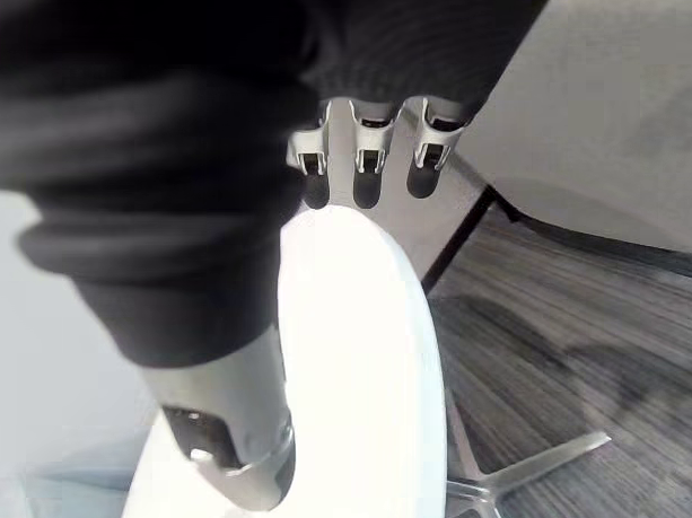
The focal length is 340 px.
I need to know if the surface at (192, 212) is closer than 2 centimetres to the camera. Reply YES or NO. NO
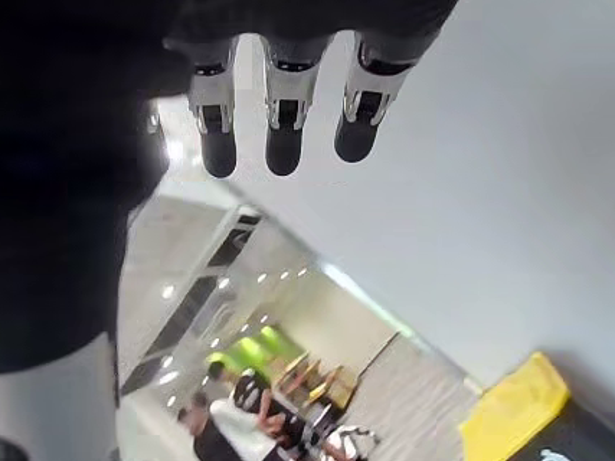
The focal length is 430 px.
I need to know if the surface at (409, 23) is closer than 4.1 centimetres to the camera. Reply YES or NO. NO
